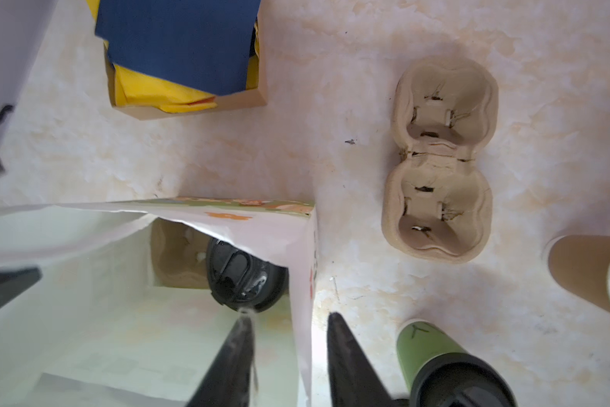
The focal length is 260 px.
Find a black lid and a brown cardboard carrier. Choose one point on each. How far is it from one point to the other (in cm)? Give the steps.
Black lid: at (459, 390), depth ≈ 22.5 cm
Brown cardboard carrier: at (436, 216), depth ≈ 31.9 cm
Gap across the image ≈ 13.3 cm
Depth gap = 31.9 − 22.5 = 9.4 cm
Total distance = √(gap across the image² + depth gap²) = √(13.3² + 9.4²) = 16.3 cm
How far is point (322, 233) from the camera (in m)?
0.363
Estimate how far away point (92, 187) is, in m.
0.409
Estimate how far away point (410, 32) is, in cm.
36.4
